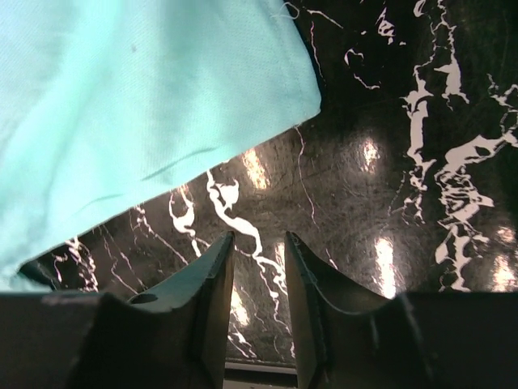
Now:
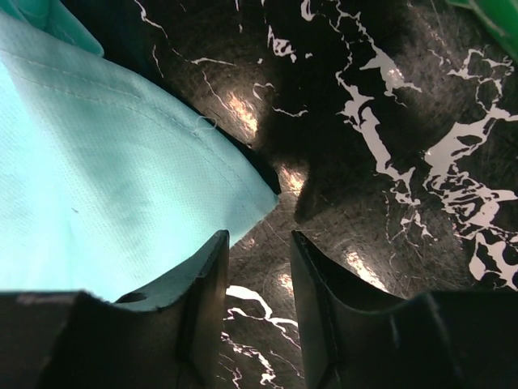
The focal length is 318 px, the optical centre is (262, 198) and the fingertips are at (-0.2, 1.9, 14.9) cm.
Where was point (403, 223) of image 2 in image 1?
[406, 201]
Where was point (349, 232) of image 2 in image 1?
[362, 197]
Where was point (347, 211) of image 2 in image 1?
[369, 179]
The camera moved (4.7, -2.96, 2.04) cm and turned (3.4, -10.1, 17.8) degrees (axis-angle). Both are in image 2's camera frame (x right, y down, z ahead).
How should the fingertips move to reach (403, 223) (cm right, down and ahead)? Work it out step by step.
Match in image 1: (406, 201)
Lens distortion: small
Corrected for the turn = (406, 201) rotated by (-3.4, 10.1, -17.8) degrees = (475, 163)
Shift in x = 475 − 403 = 72 px
Pixels from centre = 475 − 262 = 213 px
Depth = (focal length × move right − pixels from centre × move ahead) / shift = (318 × 4.7 − 213 × 2.04) / 72 = (1494.6 − 434.52) / 72 = 1060.08 / 72 = 14.7 cm
Right of the camera = (x − centre x) × depth / focal length = (403 − 262) × 14.7 / 318 = 6.5 cm
Down from the camera = (y − centre y) × depth / focal length = (223 − 198) × 14.7 / 318 = 1.2 cm
Offset = (right, down, depth) − fingertips = (6.5, 1.2, 14.7) − (-0.2, 1.9, 14.9) = (6.7, -0.7, -0.2) cm
Between the fingers? no
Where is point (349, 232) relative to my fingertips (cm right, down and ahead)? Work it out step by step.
Match in image 1: (362, 197)
Lens distortion: small
Corrected for the turn = (362, 197) rotated by (-3.4, 10.1, -17.8) degrees = (424, 174)
Shift in x = 424 − 349 = 75 px
Pixels from centre = 424 − 262 = 162 px
Depth = (focal length × move right − pixels from centre × move ahead) / shift = (318 × 4.7 − 162 × 2.04) / 75 = (1494.6 − 330.48) / 75 = 1164.12 / 75 = 15.5 cm
Right of the camera = (x − centre x) × depth / focal length = (349 − 262) × 15.5 / 318 = 4.2 cm
Down from the camera = (y − centre y) × depth / focal length = (232 − 198) × 15.5 / 318 = 1.7 cm
Offset = (right, down, depth) − fingertips = (4.2, 1.7, 15.5) − (-0.2, 1.9, 14.9) = (4.4, -0.2, 0.6) cm
Between the fingers? maybe
